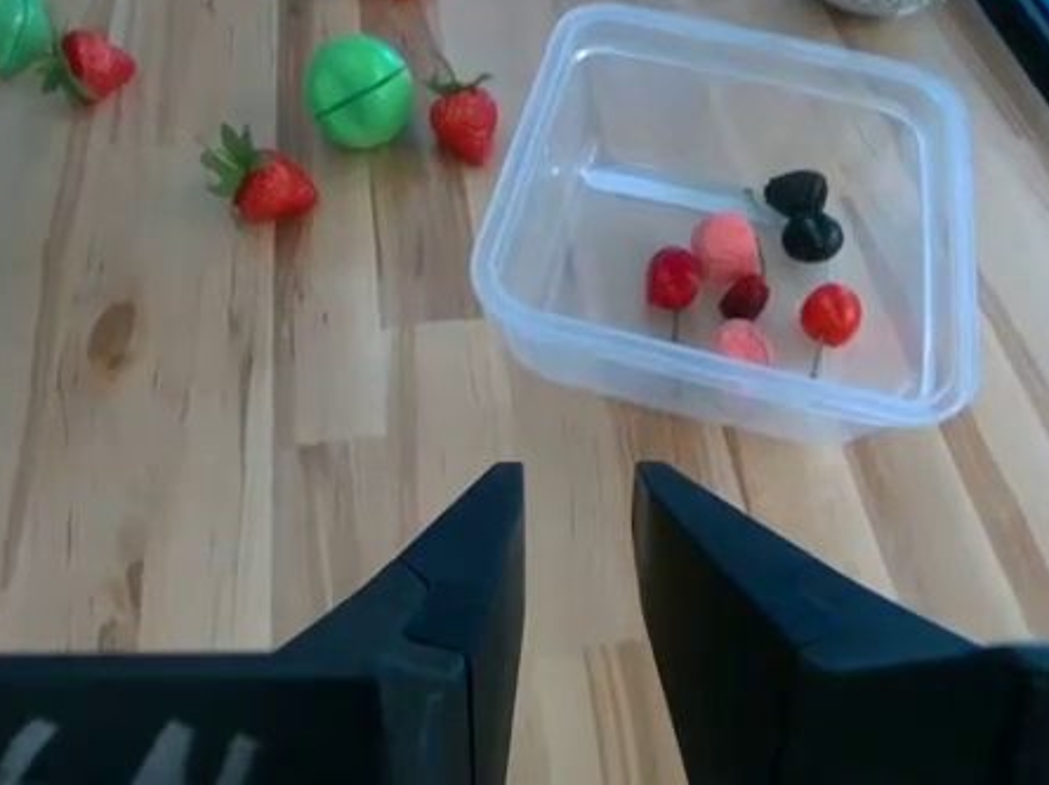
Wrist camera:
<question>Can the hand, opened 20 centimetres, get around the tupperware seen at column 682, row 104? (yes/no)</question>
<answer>yes</answer>
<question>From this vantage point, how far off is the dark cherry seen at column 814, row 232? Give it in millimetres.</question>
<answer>334 millimetres</answer>
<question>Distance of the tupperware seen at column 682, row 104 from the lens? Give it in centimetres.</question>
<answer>35.4 centimetres</answer>
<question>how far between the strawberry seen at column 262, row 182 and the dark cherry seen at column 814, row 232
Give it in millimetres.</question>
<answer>239 millimetres</answer>
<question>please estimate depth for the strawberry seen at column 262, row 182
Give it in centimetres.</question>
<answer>32.6 centimetres</answer>
